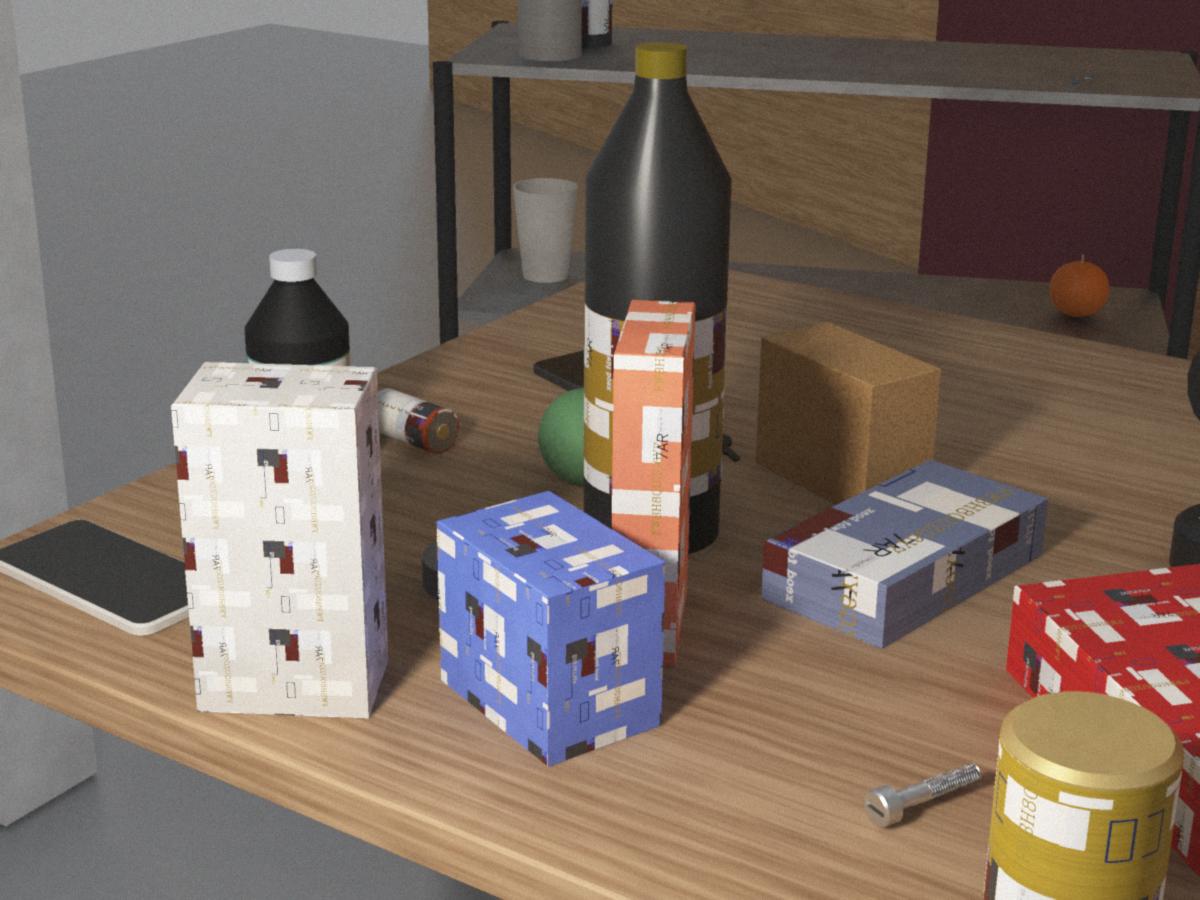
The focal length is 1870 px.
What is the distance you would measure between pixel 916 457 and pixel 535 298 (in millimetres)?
1003

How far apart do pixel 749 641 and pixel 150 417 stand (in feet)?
8.137

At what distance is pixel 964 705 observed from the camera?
39.73 inches

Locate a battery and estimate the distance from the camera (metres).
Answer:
[416, 421], 1.314 metres

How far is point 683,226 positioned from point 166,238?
3530 mm

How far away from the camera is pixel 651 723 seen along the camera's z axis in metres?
0.981

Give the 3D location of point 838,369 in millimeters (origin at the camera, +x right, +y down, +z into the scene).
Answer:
(156, -53, 1220)

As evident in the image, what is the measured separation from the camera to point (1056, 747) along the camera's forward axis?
30.05 inches

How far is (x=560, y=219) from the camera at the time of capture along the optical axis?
2.205 metres

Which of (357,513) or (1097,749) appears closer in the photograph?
(1097,749)

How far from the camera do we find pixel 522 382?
145.9 centimetres

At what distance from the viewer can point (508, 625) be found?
0.950 m

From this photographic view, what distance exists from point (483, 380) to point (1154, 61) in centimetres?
100.6

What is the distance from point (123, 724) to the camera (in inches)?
40.11

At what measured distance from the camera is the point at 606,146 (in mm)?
1107

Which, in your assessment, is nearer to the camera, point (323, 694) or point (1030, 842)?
point (1030, 842)

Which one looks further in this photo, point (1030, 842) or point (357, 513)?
point (357, 513)

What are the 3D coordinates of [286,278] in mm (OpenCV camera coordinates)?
(-203, -111, 1209)
